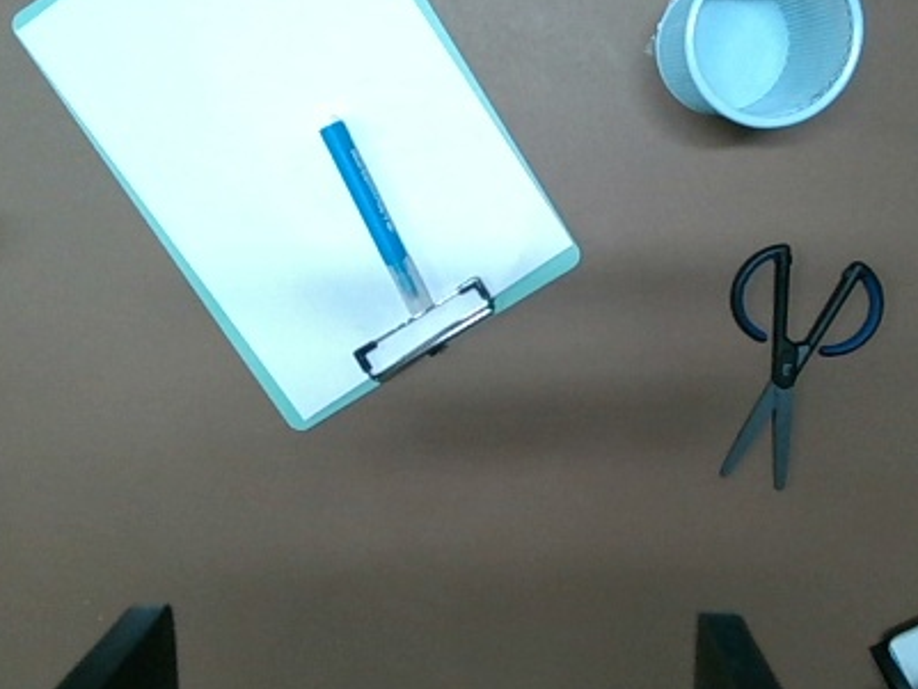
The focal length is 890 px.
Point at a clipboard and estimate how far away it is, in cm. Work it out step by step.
Location: (220, 35)
Endpoints: (154, 230), (447, 35)
Size in the image = √((447 − 154)² + (230 − 35)²) = 352 px
Actual size ≈ 22.1 cm
Distance = focal length × actual size ÷ size in the image = 890 × 22.1 ÷ 352 = 55.9 cm
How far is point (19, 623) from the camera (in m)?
0.62
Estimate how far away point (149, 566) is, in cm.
60.9
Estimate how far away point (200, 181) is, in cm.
55.3
